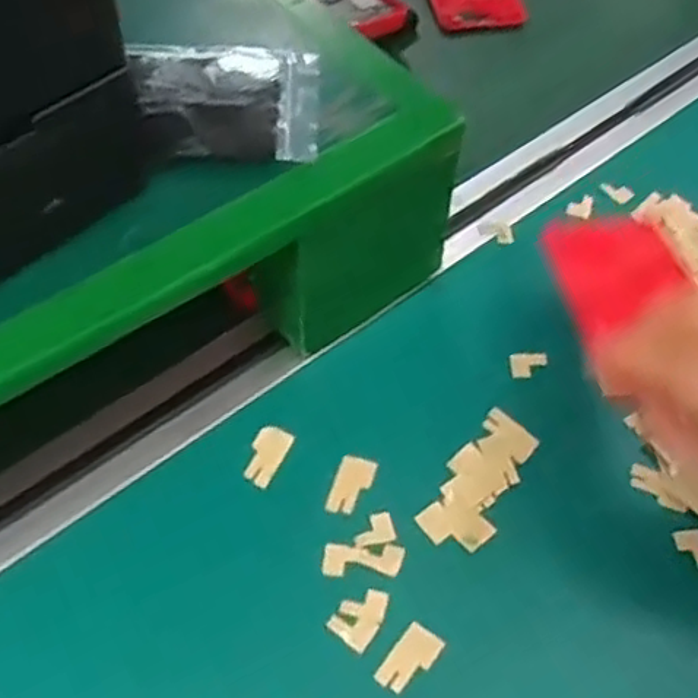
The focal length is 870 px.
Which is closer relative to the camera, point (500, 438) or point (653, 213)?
point (500, 438)

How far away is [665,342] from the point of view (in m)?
0.32

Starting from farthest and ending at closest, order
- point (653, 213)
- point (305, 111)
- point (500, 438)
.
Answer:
point (653, 213) > point (500, 438) > point (305, 111)

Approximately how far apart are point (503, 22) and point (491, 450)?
32.8 cm

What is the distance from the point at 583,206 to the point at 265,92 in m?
0.21

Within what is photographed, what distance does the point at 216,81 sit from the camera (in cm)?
37.0

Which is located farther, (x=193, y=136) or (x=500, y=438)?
(x=500, y=438)

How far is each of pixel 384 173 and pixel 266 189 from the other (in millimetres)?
49

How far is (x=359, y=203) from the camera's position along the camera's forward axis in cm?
35.8

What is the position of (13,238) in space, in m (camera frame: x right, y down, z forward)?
(-0.118, -0.039, 0.317)

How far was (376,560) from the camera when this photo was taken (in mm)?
374

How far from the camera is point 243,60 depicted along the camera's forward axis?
379 millimetres

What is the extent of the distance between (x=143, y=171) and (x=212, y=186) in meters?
0.03

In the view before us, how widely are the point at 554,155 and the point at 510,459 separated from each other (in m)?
0.20

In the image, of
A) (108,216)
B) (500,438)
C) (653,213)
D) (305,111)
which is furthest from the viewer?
(653,213)

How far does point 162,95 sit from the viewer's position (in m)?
0.36

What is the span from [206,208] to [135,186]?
0.03 metres

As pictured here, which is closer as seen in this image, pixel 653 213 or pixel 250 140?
pixel 250 140

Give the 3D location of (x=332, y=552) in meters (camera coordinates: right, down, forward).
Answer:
(-0.007, 0.086, 0.377)

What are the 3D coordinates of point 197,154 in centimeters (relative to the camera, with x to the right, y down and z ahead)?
(-6.0, -7.8, 35.0)

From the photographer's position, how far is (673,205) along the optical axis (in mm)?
488

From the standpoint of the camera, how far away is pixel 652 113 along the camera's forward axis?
535 mm

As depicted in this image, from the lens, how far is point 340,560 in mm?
374
